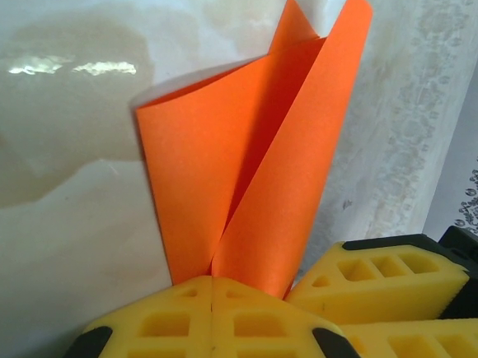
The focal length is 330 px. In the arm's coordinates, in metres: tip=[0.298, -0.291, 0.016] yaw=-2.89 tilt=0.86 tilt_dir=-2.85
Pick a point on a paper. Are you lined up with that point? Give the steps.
Paper: at (231, 188)
Going straight down, the gripper lands at: (204, 288)
Offset right in the image ≈ 0.006 m
Offset up in the image ≈ 0.031 m
Image right, in the arm's axes = (cos(yaw), sin(yaw)) = (cos(-2.89), sin(-2.89)) = (-0.969, -0.249)
Image up, in the arm's axes = (-sin(yaw), cos(yaw)) = (0.249, -0.969)
Move = offset right * image right + offset up * image up = 0.006 * (-0.969, -0.249) + 0.031 * (0.249, -0.969) = (0.002, -0.032) m
Goal = tip + move = (0.298, -0.291) + (0.002, -0.032) = (0.300, -0.323) m
Length of the move = sqrt(0.002^2 + (-0.032)^2) = 0.032 m
Lined up (within 0.02 m)? 0.032 >= 0.02, so no
